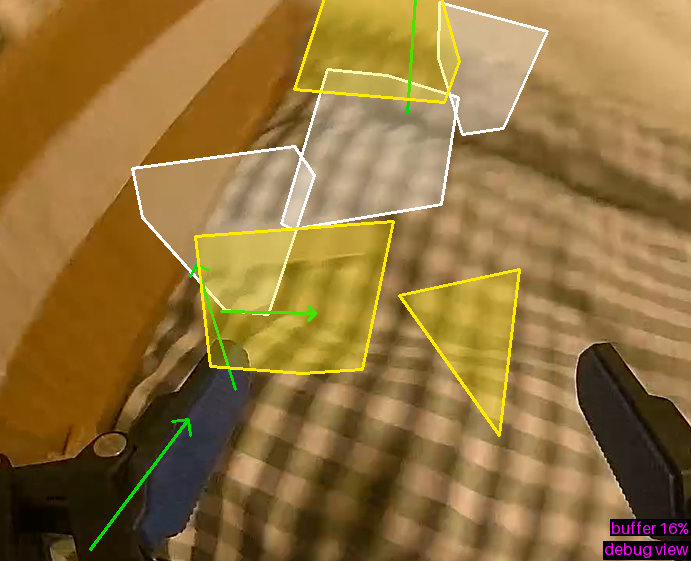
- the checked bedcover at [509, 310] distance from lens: 0.215 meters
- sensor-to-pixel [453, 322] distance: 0.214 meters
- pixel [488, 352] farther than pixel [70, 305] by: 0.072 meters
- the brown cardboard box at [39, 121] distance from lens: 0.096 meters
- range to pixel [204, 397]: 0.093 meters
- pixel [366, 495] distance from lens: 0.152 meters
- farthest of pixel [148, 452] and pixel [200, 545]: pixel [200, 545]
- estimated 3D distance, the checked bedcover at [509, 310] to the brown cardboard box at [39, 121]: 0.201 meters
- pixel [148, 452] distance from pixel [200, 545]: 0.102 meters
